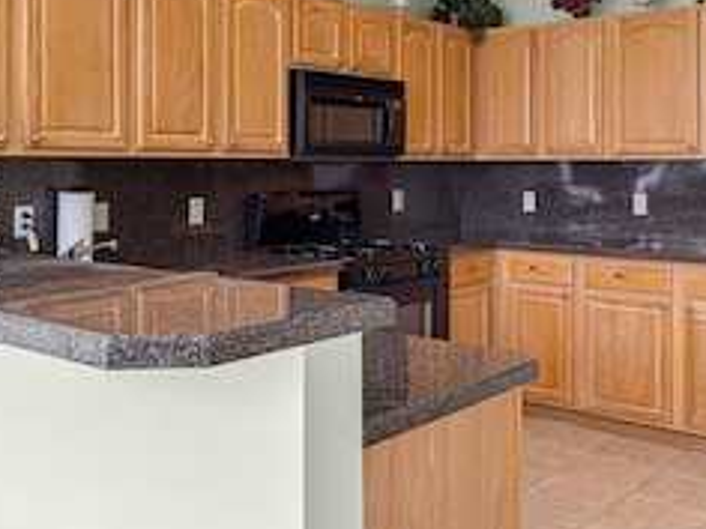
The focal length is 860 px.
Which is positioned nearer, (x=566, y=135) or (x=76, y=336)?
(x=76, y=336)

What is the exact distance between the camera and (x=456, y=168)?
5528 mm

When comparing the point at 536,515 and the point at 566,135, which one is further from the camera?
the point at 566,135

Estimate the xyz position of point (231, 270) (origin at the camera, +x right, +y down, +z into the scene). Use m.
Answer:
(-0.50, 0.01, 3.56)

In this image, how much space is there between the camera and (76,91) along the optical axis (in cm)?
302

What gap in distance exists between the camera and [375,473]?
150 centimetres

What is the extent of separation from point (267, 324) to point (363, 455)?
1.30ft

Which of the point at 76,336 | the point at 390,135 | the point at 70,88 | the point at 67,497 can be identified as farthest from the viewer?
the point at 390,135

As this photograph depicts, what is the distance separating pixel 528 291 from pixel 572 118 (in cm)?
98

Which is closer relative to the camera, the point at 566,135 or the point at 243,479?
the point at 243,479

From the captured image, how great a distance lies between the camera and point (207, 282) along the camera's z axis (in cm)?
164

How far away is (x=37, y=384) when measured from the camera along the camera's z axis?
5.53ft

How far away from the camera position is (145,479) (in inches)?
59.1

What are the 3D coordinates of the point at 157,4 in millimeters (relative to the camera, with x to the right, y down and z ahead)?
(-757, -1011, 3231)

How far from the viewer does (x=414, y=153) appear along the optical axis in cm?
464

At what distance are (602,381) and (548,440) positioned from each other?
408mm

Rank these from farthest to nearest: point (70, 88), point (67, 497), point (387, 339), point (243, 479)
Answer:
point (70, 88) > point (387, 339) > point (67, 497) > point (243, 479)

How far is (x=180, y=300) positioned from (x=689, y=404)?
335 centimetres

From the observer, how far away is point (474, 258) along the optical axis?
4.65m

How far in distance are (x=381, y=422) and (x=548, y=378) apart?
330 cm

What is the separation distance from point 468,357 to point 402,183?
10.8 feet

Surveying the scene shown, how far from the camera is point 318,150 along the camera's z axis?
13.0ft

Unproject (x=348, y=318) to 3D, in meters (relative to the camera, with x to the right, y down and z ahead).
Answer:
(-0.01, 0.07, 1.26)
